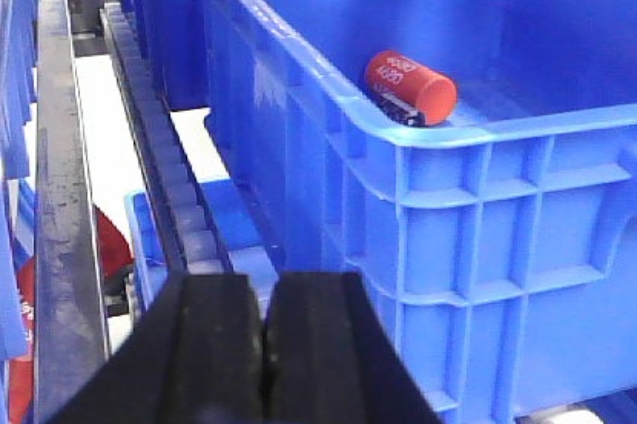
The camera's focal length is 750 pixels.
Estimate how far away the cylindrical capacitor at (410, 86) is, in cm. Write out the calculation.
Real size ≈ 3.5 cm
Endpoints: (403, 100), (423, 65)
Apparent size = √((423 − 403)² + (100 − 65)²) = 40 px
Distance = focal length × real size / apparent size = 750 × 3.5 / 40 = 65.6 cm
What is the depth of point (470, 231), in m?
0.306
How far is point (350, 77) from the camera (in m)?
0.722
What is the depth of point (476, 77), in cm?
76.0
